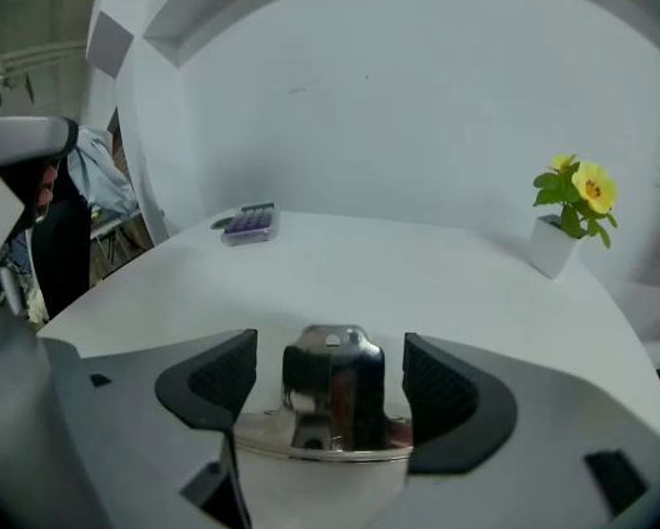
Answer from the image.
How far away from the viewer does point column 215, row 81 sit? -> 39.5cm.
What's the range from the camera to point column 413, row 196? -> 39.7cm.
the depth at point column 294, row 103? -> 37.0cm.
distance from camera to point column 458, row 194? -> 35.0cm.
